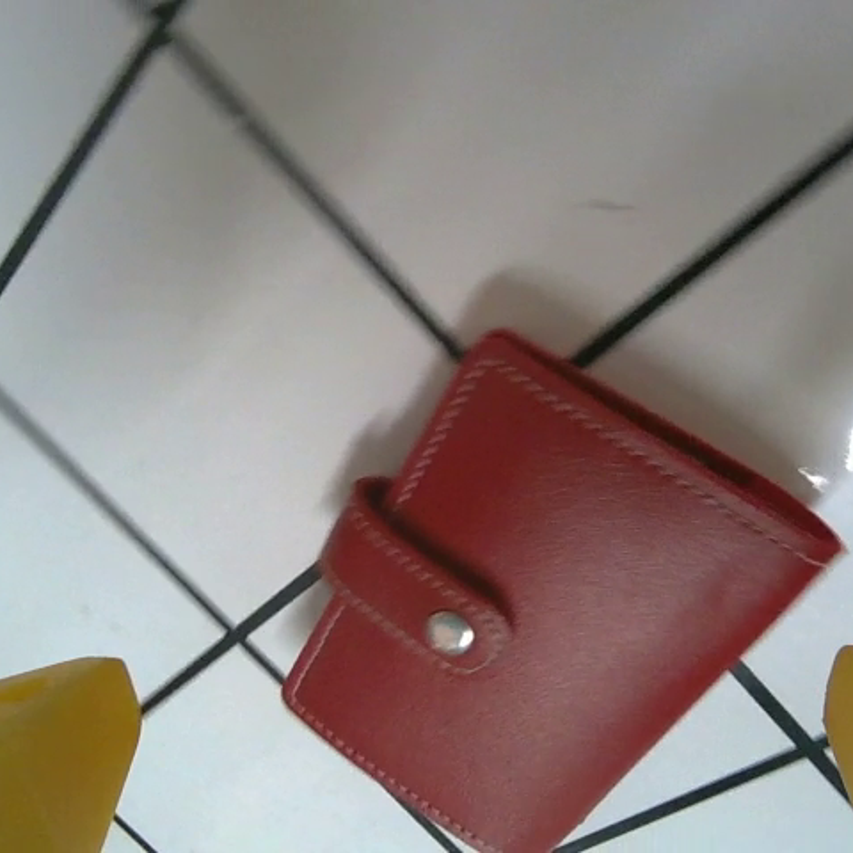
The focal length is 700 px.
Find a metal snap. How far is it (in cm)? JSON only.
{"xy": [450, 628], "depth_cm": 13.9}
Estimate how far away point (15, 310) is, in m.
0.16
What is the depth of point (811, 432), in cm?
13.0
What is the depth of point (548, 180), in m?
0.12
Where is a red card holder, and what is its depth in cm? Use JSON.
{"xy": [571, 658], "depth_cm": 13.7}
